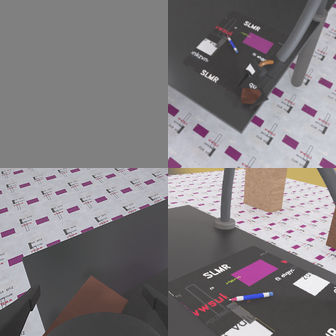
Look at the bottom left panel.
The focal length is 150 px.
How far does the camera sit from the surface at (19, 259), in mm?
About 1058mm
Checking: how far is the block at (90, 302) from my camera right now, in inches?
About 5.6in
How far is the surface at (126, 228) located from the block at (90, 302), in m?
About 0.169m
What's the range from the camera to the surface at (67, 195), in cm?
About 142.9cm
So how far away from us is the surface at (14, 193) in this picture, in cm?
About 147.0cm
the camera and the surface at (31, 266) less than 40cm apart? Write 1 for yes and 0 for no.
1
